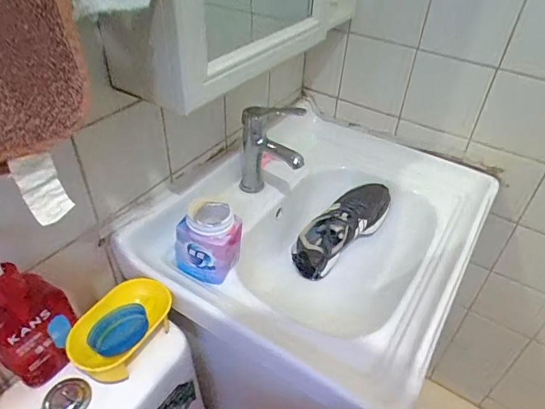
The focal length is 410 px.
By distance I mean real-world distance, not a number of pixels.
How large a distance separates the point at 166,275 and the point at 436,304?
422 mm

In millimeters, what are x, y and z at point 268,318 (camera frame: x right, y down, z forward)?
(-6, 174, 631)

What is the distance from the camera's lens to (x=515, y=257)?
0.964m

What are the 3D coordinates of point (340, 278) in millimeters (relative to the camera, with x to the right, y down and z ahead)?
(147, 159, 886)

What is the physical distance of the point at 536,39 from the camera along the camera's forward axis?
2.400ft

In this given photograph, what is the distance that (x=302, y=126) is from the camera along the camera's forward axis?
3.323 feet

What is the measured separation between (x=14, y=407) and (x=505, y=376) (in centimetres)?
125.2

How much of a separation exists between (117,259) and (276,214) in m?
0.346

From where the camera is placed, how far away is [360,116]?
3.600 ft

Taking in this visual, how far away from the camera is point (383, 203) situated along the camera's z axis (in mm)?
882

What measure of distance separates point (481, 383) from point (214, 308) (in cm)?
106.5

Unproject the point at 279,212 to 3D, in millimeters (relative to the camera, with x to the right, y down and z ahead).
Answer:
(14, 18, 886)

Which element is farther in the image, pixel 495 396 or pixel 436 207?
pixel 495 396

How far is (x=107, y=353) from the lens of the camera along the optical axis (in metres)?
0.542

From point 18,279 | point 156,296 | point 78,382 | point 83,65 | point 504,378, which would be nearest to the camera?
point 83,65

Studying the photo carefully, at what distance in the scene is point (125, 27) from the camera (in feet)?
1.572

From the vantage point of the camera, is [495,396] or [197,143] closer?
[197,143]

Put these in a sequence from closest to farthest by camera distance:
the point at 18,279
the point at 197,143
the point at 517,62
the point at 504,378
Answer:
the point at 18,279
the point at 517,62
the point at 197,143
the point at 504,378

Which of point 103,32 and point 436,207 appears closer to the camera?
point 103,32

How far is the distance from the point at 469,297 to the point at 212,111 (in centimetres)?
82.7

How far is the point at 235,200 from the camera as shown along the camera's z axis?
0.875 m

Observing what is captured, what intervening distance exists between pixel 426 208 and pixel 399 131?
0.617 feet

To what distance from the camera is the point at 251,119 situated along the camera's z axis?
2.523 ft
